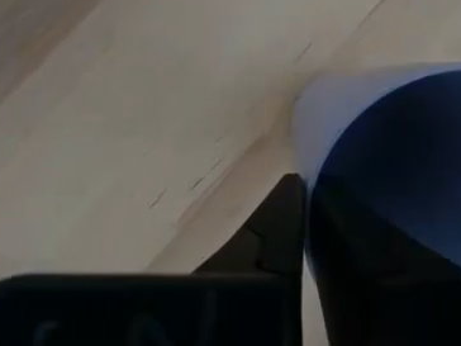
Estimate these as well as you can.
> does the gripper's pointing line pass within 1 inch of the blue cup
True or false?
false
